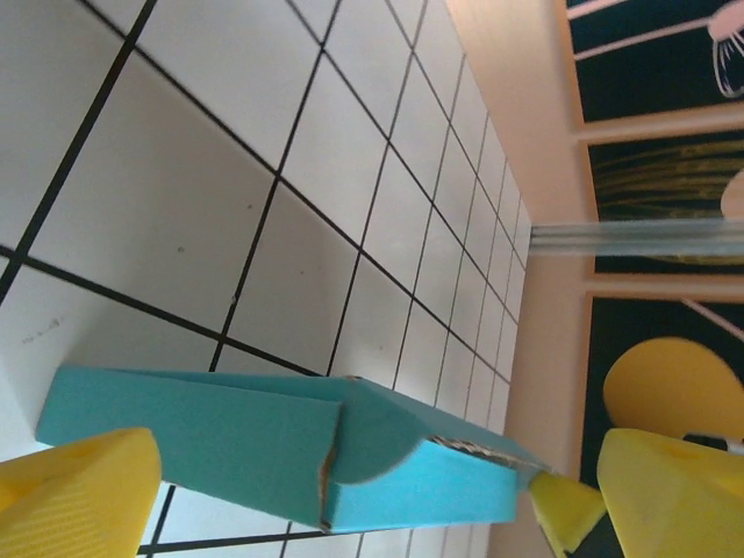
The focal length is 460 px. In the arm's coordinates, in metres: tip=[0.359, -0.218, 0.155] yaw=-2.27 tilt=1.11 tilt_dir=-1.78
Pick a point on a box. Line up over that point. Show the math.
Box: pixel (280, 446)
Where the gripper would land: (29, 370)
Error right in the picture ≈ 0.008 m
Error up in the picture ≈ -0.009 m
Picture right, in the arm's axes = (cos(yaw), sin(yaw)) = (cos(-2.27), sin(-2.27)) = (-0.644, -0.765)
Picture up, in the arm's axes = (-sin(yaw), cos(yaw)) = (0.765, -0.644)
Move = error right * picture right + error up * picture up = 0.008 * (-0.644, -0.765) + (-0.009) * (0.765, -0.644) = (-0.012, 0.000) m
New position = tip + move = (0.359, -0.218) + (-0.012, 0.000) = (0.347, -0.218) m
Distance to move = sqrt((-0.012)^2 + 0.000^2) = 0.012 m
Lined up before the move (within 0.02 m)? 0.012 < 0.02, so yes
